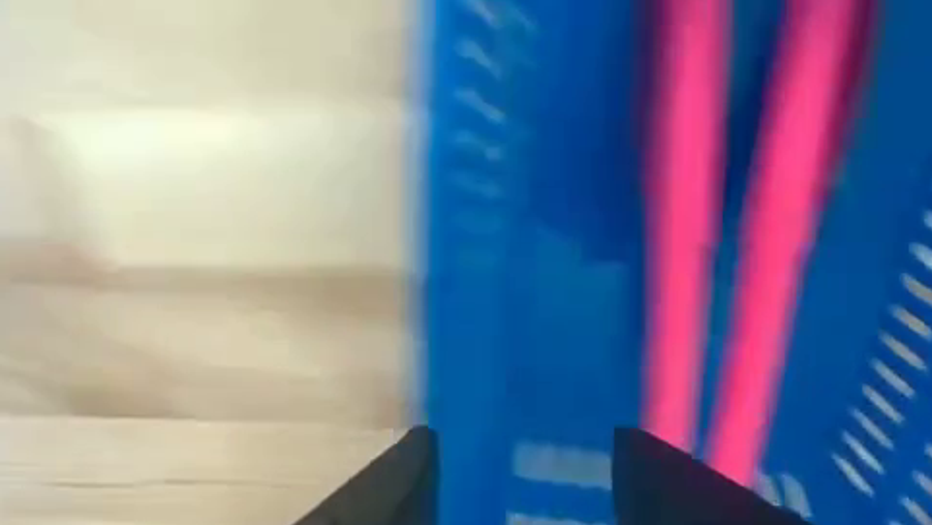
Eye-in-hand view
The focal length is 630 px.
<question>How far off is the blue tray seen at <531, 285> from the hand's fingertips? Report lengths in mm.</question>
<answer>63 millimeters</answer>
